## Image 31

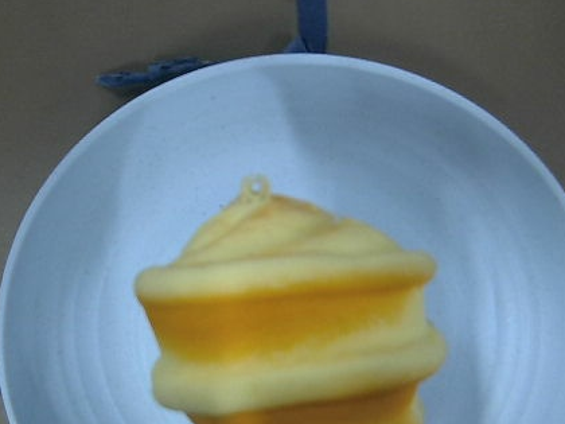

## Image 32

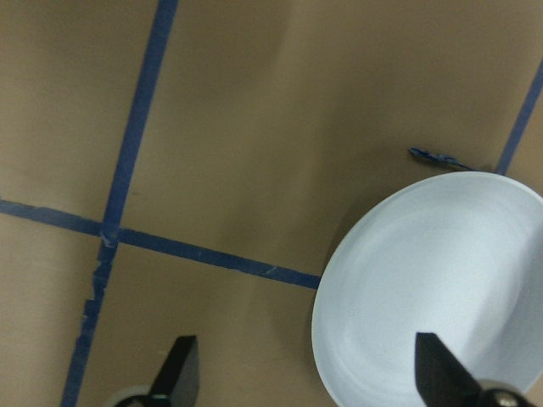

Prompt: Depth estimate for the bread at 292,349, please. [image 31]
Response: 4.0 inches

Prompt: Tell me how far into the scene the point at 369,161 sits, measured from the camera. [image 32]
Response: 10.9 inches

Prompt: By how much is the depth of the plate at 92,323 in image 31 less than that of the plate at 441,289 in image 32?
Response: 3.2 inches

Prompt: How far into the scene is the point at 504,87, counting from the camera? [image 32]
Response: 11.2 inches

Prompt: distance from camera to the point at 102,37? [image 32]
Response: 9.1 inches

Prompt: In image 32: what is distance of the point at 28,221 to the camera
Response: 9.7 inches

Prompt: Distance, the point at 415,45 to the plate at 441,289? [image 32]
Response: 7.2 inches

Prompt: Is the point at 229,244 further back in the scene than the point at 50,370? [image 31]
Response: no

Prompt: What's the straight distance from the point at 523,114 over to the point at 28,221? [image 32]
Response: 13.9 inches

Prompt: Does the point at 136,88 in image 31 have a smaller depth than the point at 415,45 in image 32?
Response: yes

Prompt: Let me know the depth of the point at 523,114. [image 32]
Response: 11.4 inches

